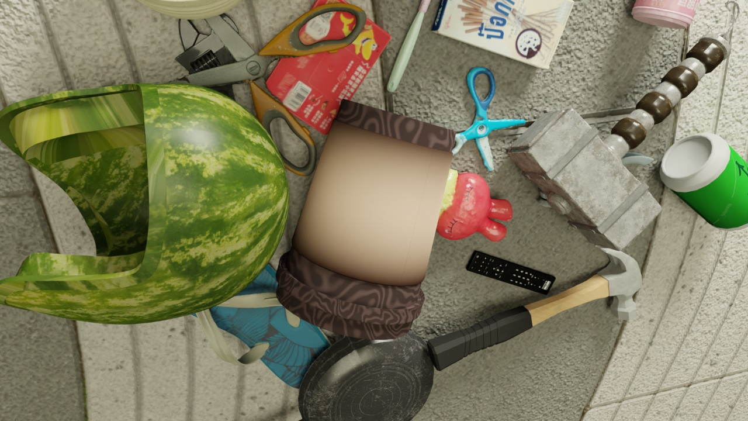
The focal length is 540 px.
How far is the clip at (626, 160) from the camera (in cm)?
74.2
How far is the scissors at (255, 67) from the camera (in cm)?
57.0
